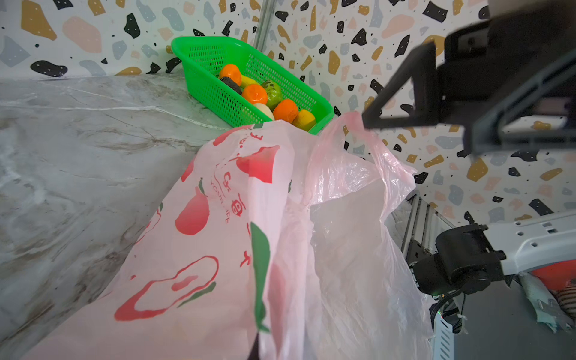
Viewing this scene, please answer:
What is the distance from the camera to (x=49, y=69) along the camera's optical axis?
0.381 metres

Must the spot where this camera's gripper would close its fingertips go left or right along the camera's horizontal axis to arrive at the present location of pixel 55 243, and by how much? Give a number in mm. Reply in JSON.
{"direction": "left", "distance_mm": 265}

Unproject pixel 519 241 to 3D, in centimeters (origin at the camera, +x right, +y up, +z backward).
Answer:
(34.8, -7.4, -29.8)

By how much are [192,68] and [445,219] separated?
2.537 feet

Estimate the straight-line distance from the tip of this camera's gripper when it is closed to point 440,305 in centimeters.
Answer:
45.9

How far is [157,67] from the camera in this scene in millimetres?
523

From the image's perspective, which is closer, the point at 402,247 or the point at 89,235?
the point at 89,235

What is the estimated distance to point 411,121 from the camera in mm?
170

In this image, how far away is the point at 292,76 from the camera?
0.579 metres

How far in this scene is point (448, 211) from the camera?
598 millimetres

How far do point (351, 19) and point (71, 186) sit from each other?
0.715 m

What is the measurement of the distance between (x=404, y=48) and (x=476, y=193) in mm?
411

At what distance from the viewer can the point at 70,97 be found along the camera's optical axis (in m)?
0.357

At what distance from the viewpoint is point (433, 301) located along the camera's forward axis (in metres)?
0.387

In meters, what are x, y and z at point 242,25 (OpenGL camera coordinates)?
(-0.137, 0.490, -0.651)

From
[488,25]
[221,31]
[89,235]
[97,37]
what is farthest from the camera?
[221,31]

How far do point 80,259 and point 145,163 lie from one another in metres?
0.156

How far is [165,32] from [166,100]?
0.605 ft

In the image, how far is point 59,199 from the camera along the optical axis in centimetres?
25.9

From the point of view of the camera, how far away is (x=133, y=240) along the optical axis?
0.870 ft

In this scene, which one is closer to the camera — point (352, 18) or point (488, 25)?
point (488, 25)

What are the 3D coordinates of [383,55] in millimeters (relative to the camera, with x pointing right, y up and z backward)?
(275, 342, -558)

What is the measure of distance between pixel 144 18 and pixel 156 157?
0.326 metres

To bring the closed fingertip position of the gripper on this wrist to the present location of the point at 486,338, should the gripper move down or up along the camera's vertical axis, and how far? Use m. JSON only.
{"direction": "down", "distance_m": 0.230}

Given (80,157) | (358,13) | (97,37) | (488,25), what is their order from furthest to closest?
(358,13) > (97,37) > (80,157) > (488,25)

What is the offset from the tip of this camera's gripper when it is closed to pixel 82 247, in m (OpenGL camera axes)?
(-0.241, -0.016, -0.144)
